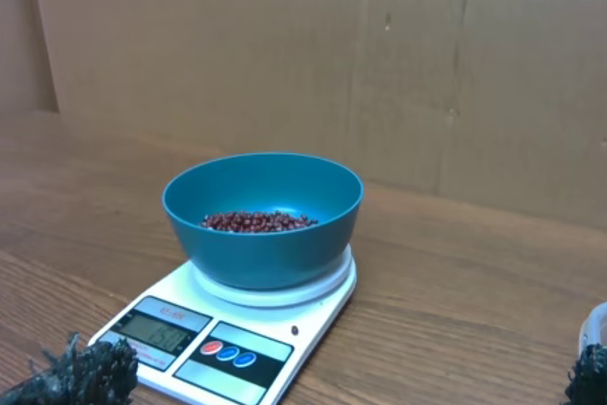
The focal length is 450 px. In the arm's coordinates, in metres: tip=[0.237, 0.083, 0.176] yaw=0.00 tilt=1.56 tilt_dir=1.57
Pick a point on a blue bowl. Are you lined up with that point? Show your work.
Blue bowl: pixel (300, 184)
Going straight down, the gripper lands: below the picture
Gap right in the picture ~ -0.054 m
Gap up in the picture ~ 0.356 m
Picture right, in the arm's axes = (cos(yaw), sin(yaw)) = (cos(0.00), sin(0.00)) = (1.000, 0.000)
Picture up, in the arm's axes = (-sin(yaw), cos(yaw)) = (0.000, 1.000)
Move = gap right * picture right + gap up * picture up = -0.054 * (1.000, 0.000) + 0.356 * (0.000, 1.000) = (-0.054, 0.356) m
Target = tip + move = (0.237, 0.083) + (-0.054, 0.356) = (0.183, 0.439) m
Distance to move = sqrt((-0.054)**2 + 0.356**2) = 0.360 m
Lined up (within 0.02 m)? 0.360 >= 0.02, so no
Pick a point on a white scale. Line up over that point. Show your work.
White scale: pixel (223, 340)
Going straight down, the gripper lands: below the picture
Gap right in the picture ~ -0.090 m
Gap up in the picture ~ 0.187 m
Picture right, in the arm's axes = (cos(yaw), sin(yaw)) = (cos(0.00), sin(0.00)) = (1.000, 0.000)
Picture up, in the arm's axes = (-sin(yaw), cos(yaw)) = (0.000, 1.000)
Move = gap right * picture right + gap up * picture up = -0.090 * (1.000, 0.000) + 0.187 * (0.000, 1.000) = (-0.090, 0.187) m
Target = tip + move = (0.237, 0.083) + (-0.090, 0.187) = (0.147, 0.270) m
Distance to move = sqrt((-0.090)**2 + 0.187**2) = 0.208 m
Lined up to begin with (within 0.02 m)? 0.208 >= 0.02, so no
